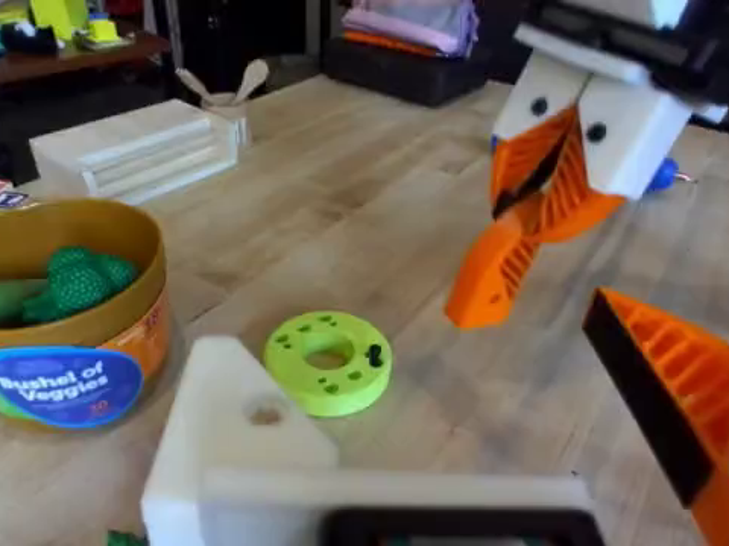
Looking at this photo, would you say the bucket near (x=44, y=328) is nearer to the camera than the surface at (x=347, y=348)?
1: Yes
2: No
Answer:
1
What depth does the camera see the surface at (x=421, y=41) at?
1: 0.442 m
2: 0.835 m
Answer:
2
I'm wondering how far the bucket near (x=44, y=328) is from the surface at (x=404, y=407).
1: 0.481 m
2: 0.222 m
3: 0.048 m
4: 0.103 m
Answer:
2
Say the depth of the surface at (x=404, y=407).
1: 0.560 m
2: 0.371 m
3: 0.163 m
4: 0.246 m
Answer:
2
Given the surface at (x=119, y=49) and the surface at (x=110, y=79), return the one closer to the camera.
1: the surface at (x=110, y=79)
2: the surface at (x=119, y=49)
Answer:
2
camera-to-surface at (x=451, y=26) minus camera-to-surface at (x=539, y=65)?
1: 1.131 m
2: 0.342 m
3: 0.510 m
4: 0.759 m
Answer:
3
